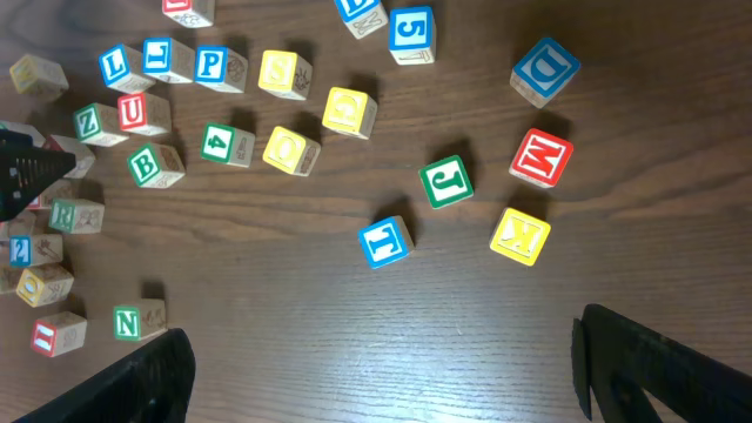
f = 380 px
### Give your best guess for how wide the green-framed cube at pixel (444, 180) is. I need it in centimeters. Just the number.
3.0

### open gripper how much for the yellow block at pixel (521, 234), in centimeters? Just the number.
3.0

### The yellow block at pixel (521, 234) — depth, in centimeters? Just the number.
25.1

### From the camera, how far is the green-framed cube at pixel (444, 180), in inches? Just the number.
10.4

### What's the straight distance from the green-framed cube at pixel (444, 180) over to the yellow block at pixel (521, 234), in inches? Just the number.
2.4

